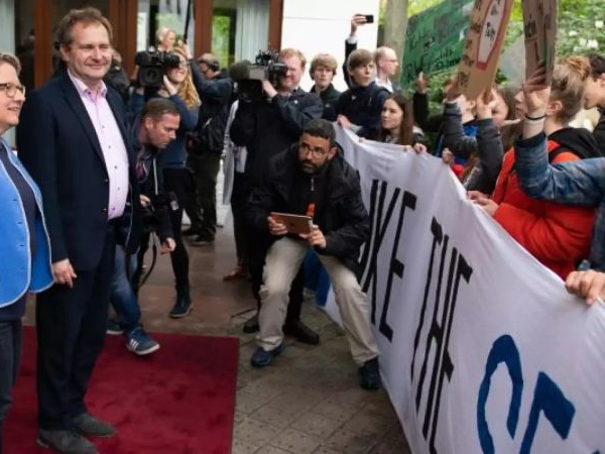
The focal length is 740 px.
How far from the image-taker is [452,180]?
339cm

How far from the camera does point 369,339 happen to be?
4359 mm

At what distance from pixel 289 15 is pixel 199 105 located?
423cm

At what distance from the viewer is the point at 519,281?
7.41 feet

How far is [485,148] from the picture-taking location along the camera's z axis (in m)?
3.60

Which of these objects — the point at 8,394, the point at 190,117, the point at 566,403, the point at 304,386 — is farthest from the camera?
the point at 190,117

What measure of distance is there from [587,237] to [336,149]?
1.92 meters

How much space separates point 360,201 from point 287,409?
133 centimetres

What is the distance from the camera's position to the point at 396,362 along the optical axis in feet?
13.2

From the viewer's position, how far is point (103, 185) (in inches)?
126

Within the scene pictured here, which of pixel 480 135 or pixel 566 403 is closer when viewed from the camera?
pixel 566 403

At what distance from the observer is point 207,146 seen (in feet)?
22.2

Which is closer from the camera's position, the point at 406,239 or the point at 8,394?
the point at 8,394

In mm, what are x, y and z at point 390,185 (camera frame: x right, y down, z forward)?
(546, -259, 4579)

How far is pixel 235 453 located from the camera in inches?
139

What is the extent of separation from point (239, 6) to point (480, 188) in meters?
7.77

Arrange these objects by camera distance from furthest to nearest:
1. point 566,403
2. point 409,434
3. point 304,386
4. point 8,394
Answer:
point 304,386 → point 409,434 → point 8,394 → point 566,403

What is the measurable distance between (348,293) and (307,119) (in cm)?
162

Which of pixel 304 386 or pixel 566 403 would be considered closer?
pixel 566 403

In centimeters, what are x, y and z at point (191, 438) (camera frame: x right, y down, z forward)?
(-55, 104, 365)

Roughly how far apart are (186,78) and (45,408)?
4.01 m

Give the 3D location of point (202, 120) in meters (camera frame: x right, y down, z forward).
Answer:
(-0.90, -0.96, 6.65)

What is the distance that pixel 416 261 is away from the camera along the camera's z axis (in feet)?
12.5
